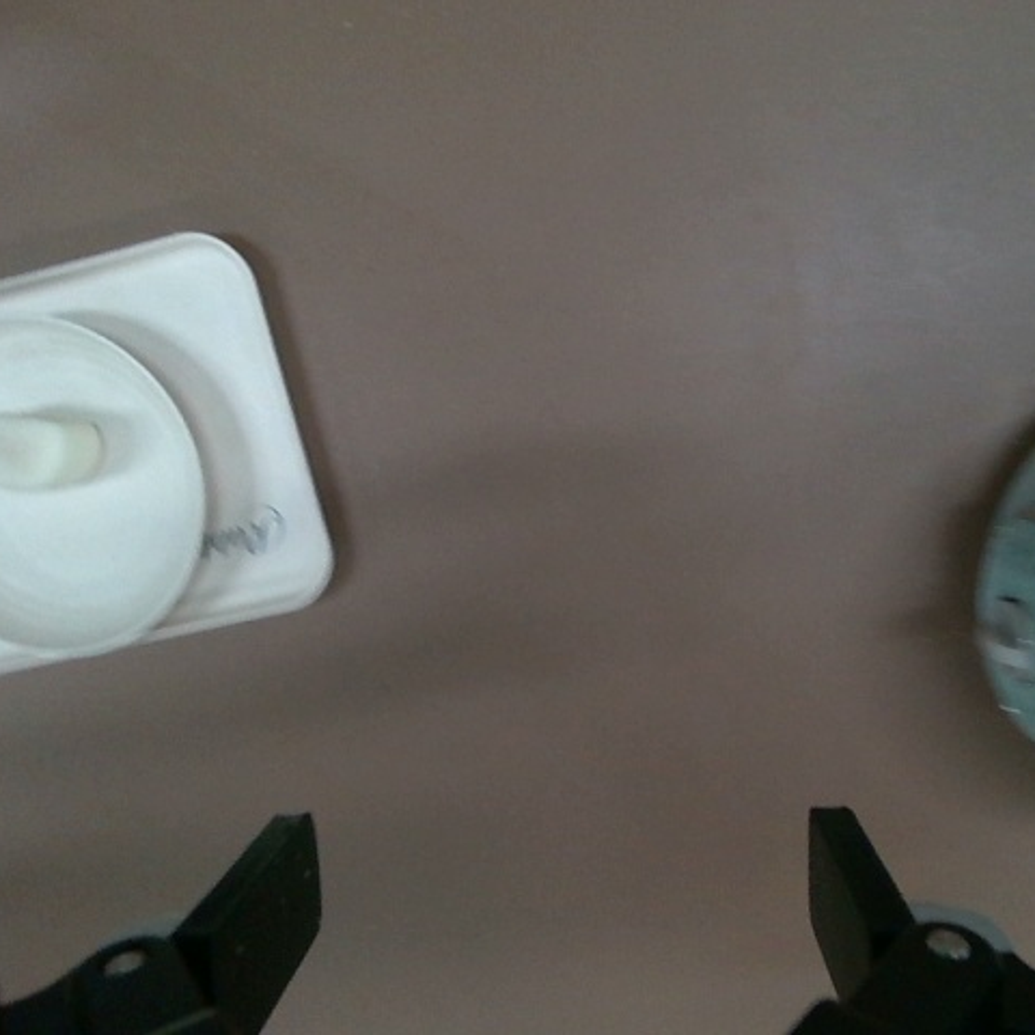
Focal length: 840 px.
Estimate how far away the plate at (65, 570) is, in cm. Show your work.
Physical span ~ 20.1 cm
Opposite edges: (65, 322), (65, 654)
Span in pixels = 654 - 322 = 332 px
Distance from the camera = focal length * physical span / span in pixels = 840 * 20.1 / 332 = 50.9 cm
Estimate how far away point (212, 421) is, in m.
0.482
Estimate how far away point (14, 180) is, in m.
0.464
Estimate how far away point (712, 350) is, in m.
0.460
